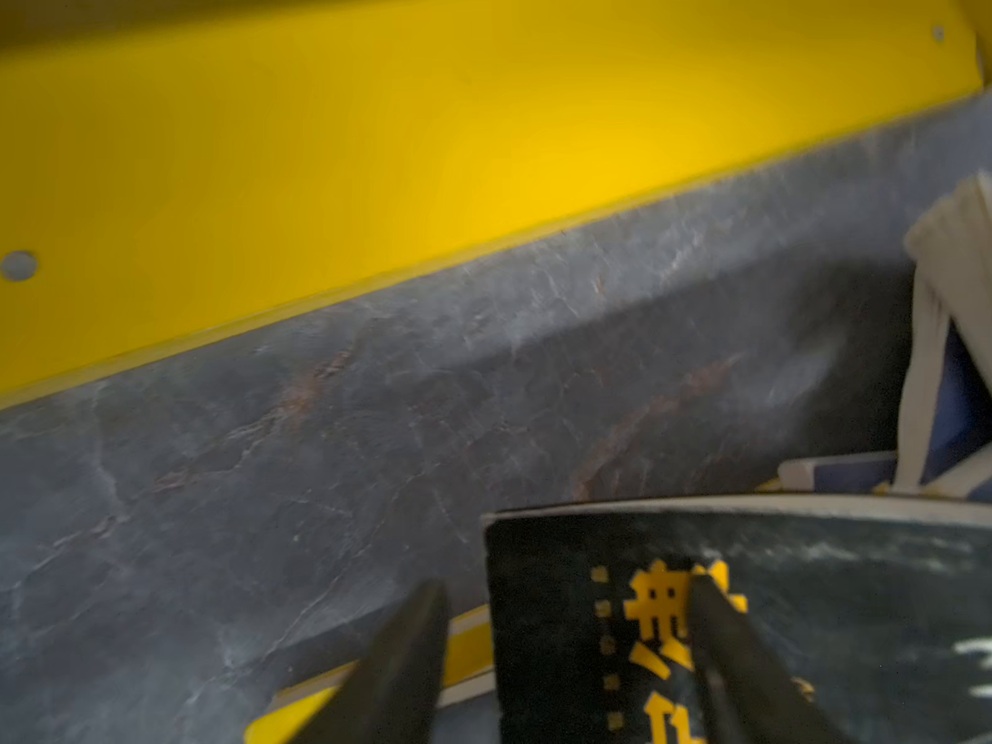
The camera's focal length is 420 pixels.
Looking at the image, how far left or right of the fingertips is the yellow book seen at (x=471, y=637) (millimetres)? It's 28 mm left.
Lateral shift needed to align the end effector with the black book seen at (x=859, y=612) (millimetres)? Best guess: 66 mm right.
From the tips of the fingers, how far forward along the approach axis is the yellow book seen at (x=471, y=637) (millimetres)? Around 25 mm forward.
